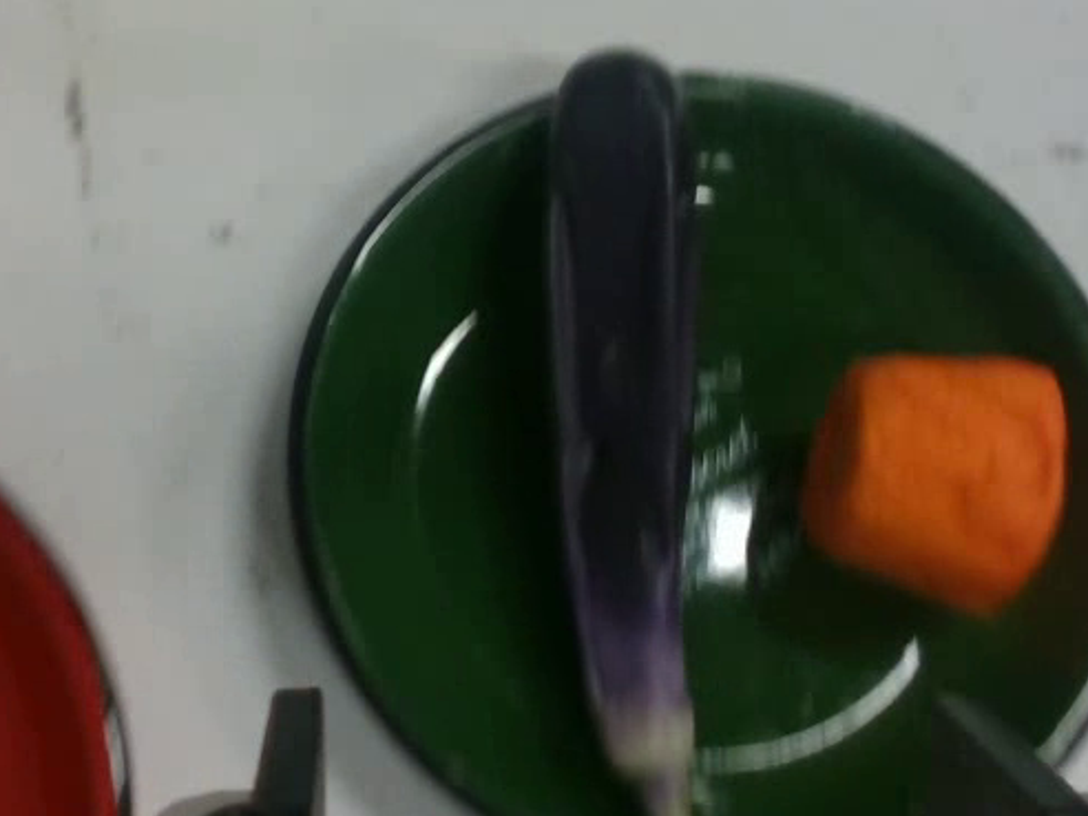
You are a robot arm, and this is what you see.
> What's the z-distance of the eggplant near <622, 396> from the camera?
approx. 33.6 cm
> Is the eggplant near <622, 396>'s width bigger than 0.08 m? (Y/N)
N
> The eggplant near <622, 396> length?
approx. 18.5 cm
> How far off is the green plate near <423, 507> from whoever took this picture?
approx. 36.7 cm
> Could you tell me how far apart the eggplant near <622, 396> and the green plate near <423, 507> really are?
approx. 6.5 cm
